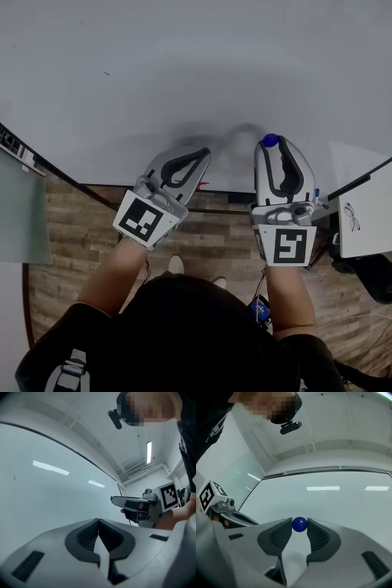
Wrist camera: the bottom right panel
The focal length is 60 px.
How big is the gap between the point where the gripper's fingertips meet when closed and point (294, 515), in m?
0.117

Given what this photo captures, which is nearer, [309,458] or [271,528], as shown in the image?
[271,528]

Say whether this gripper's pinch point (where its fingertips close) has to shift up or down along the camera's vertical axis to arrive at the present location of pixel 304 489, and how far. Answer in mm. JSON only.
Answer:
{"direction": "up", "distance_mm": 58}

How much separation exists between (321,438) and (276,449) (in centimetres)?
173.8

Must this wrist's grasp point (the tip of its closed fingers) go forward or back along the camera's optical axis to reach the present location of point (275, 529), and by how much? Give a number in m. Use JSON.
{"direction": "back", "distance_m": 0.042}

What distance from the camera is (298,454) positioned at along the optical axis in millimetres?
1949

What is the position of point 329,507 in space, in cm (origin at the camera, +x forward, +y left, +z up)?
(17.7, -12.2, -6.1)

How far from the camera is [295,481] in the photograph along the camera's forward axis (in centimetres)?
35.8

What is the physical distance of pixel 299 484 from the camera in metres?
0.321

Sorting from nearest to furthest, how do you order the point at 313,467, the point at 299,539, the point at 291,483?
the point at 299,539 → the point at 291,483 → the point at 313,467

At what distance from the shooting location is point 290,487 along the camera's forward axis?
1.098ft

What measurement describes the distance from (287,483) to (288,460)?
185.4 centimetres

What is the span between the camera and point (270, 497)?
359 mm

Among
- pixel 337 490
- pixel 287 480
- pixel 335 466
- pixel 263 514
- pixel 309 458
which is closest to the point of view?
pixel 337 490

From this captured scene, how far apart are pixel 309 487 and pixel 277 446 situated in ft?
8.354

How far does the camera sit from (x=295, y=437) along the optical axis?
1.536 m

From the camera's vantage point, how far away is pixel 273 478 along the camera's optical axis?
0.540 metres

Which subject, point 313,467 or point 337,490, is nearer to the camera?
point 337,490

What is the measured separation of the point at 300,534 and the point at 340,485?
9.77 inches

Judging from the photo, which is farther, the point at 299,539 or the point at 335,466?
the point at 335,466

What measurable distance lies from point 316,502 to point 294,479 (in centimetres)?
22.1

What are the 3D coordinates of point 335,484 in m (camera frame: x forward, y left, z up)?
(0.220, -0.187, 0.023)

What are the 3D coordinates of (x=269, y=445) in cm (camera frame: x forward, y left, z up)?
(199.9, 105.3, 186.0)

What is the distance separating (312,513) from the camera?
18.9cm

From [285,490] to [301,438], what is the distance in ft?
6.330

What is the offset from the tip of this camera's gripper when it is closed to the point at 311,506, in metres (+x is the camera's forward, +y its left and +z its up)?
(0.102, -0.063, -0.011)

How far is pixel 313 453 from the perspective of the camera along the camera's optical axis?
5.214 ft
